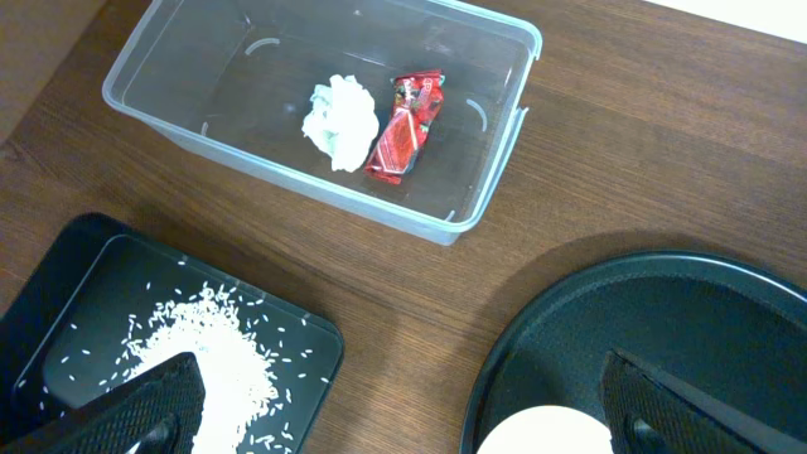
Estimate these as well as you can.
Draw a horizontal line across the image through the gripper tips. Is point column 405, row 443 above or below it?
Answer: below
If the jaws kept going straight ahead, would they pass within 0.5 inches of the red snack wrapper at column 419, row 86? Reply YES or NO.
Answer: NO
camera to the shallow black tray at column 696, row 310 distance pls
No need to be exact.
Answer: 14 inches
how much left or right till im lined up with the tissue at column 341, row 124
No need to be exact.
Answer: left by 2 inches
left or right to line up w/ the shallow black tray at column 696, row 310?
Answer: right
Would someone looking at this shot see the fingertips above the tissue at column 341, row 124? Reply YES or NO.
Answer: NO
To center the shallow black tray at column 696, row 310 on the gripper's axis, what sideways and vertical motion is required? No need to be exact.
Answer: right by 10 inches; down by 6 inches
